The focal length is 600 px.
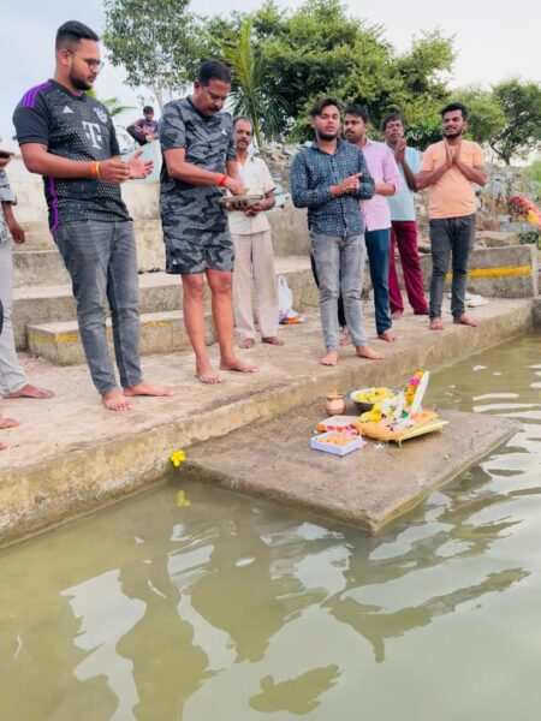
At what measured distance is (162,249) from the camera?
23.5ft

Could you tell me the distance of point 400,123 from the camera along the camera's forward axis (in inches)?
211

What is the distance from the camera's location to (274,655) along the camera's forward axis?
1.66 metres

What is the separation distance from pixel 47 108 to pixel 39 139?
0.17 meters

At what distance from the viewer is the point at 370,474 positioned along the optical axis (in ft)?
8.80

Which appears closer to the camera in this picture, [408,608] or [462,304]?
[408,608]

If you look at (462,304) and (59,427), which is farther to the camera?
(462,304)

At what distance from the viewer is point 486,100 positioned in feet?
82.5

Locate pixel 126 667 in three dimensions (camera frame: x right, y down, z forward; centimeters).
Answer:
(-39, 84, 165)

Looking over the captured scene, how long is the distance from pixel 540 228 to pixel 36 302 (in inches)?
334

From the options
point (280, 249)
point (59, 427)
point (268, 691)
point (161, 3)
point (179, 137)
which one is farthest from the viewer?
point (161, 3)

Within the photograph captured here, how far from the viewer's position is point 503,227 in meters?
11.4

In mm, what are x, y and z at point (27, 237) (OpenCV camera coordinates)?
(-2724, -1379, 6770)

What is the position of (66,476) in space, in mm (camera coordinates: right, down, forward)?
(-857, 488, 2543)

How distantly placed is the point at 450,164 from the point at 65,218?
343 cm

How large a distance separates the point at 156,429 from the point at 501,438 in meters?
1.74

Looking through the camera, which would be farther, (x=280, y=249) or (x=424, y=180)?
(x=280, y=249)

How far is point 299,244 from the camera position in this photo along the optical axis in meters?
8.36

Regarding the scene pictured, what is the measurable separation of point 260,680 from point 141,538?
95cm

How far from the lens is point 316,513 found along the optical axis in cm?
244

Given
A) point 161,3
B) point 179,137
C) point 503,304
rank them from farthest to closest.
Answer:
point 161,3, point 503,304, point 179,137

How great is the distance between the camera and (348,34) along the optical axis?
818 inches

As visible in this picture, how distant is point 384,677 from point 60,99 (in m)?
2.82
